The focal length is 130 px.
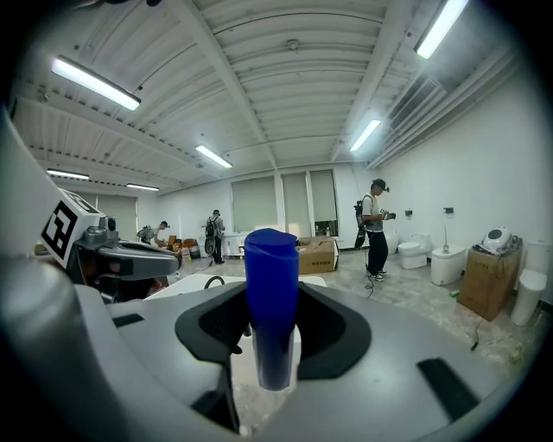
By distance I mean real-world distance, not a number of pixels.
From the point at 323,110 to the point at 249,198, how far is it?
3.374 metres

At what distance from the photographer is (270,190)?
169.46 inches

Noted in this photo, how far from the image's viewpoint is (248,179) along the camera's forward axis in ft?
14.556

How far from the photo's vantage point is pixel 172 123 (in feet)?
5.329

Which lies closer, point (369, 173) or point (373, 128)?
point (373, 128)

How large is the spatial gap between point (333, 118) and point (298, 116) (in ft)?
2.316

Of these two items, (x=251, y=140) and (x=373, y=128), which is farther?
(x=251, y=140)

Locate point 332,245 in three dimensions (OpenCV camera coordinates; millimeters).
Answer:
(1115, 538, 2456)

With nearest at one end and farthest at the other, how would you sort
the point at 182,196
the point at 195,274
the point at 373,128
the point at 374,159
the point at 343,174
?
the point at 195,274 → the point at 373,128 → the point at 374,159 → the point at 343,174 → the point at 182,196

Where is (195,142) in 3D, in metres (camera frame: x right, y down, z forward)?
(-1.744, -1.667, 2.347)

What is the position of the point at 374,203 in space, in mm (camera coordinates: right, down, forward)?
(1573, -244, 1799)

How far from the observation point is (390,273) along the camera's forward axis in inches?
74.01

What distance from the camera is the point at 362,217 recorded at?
1.867 metres

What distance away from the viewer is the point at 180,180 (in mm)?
4484

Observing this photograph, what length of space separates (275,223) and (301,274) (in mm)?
2076

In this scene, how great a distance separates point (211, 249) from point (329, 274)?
10.513ft

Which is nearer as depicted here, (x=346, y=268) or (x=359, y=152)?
(x=346, y=268)

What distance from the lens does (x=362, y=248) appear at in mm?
3591

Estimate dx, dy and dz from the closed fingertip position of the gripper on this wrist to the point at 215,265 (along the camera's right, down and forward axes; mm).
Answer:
(-1765, 1326, 3419)

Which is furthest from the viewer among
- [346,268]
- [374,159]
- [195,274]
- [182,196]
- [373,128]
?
[182,196]

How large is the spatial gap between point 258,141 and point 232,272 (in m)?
3.077

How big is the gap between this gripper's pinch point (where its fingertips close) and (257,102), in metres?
2.431

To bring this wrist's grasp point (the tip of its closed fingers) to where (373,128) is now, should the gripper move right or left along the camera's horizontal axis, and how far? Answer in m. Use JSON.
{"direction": "right", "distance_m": 1.736}

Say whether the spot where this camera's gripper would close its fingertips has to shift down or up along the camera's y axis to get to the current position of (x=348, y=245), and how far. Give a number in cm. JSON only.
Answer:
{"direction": "down", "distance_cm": 78.9}

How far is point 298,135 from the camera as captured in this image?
102.94 inches

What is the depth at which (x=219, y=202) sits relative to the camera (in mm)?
4534

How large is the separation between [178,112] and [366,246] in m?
5.487
